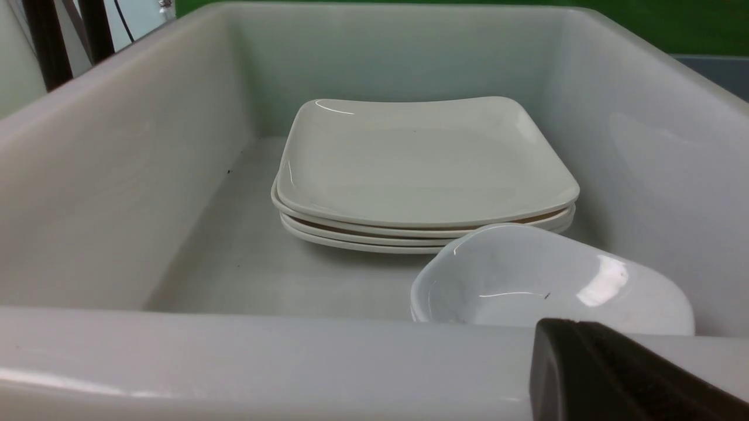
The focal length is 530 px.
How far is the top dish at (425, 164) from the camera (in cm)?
44.3
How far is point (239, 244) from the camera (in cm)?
41.9
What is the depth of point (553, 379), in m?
0.096
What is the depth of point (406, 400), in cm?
12.2
